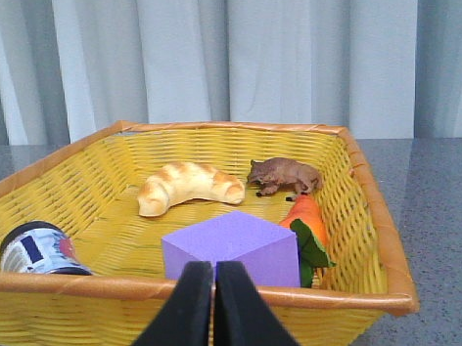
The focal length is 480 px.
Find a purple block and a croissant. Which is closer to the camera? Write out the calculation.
Purple block: pixel (236, 247), depth ≈ 27.2 cm
Croissant: pixel (189, 186), depth ≈ 49.5 cm
Compare the depths: 27.2 < 49.5
Closer to the camera: purple block
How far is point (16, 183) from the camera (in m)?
0.386
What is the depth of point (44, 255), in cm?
29.6
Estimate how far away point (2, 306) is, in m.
0.248
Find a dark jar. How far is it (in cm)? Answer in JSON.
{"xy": [41, 250], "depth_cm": 30.3}
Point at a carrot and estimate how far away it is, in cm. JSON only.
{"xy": [304, 225], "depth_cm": 29.4}
